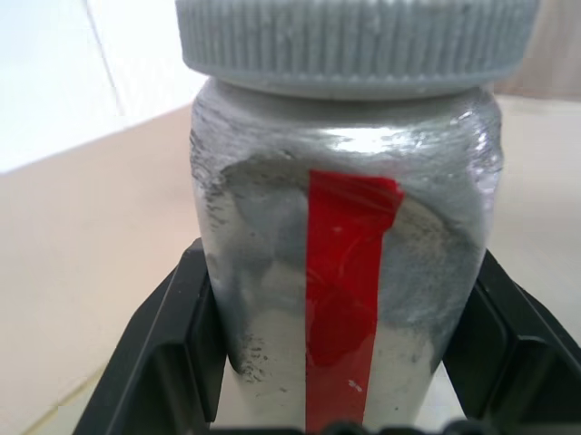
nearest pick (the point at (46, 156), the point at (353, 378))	the point at (353, 378)
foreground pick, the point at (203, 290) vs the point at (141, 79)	the point at (203, 290)
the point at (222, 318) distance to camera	69 millimeters
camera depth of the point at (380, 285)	57 millimeters
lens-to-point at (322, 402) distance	68 millimeters
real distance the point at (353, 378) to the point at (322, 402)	9 millimeters
